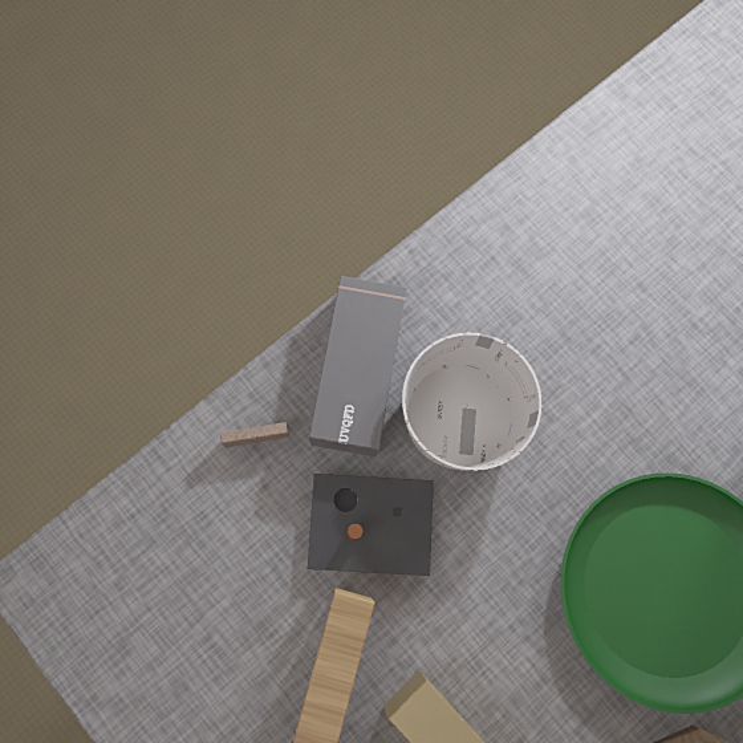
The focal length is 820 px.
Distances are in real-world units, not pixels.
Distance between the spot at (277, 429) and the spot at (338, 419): 5.0 cm
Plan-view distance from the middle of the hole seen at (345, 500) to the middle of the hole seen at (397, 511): 4.0 cm
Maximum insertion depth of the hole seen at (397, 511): 0.3 cm
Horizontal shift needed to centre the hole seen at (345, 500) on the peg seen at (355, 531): 2.6 cm
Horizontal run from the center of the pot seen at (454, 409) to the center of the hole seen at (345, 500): 11.3 cm
